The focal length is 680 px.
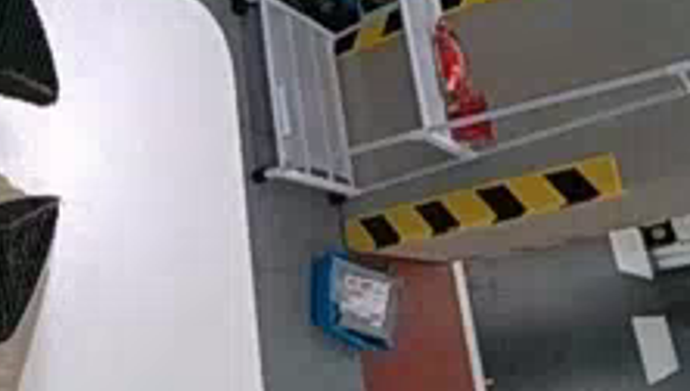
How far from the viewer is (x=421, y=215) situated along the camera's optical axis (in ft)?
6.524

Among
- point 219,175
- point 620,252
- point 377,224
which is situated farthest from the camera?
point 620,252

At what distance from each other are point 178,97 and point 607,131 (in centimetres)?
157.2

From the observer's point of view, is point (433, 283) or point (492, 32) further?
point (433, 283)

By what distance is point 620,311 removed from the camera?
5591mm

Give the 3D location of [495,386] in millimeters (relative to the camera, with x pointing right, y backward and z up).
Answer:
(622, -2942, -796)

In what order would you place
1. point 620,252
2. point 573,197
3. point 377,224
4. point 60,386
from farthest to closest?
1. point 620,252
2. point 377,224
3. point 573,197
4. point 60,386

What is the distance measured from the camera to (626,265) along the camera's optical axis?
21.178 feet

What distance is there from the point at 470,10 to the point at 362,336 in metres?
0.991

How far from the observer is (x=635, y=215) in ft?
7.127

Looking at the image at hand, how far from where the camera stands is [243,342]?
349mm

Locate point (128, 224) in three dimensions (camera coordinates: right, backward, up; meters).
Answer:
(-0.098, -0.300, -0.013)

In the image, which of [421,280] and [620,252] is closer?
[421,280]

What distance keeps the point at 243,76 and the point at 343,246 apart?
614 mm

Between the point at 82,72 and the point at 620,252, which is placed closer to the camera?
the point at 82,72

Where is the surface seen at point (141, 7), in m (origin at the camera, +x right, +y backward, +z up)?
(-0.107, -0.340, 0.099)

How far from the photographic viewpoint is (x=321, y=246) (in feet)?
6.465

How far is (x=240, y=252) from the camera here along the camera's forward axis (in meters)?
0.362

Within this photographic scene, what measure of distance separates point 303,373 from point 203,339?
148.3 cm

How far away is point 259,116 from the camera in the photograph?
6.007ft

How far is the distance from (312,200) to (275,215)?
0.661ft

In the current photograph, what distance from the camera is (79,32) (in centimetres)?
30.1

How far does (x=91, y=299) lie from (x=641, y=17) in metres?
1.760
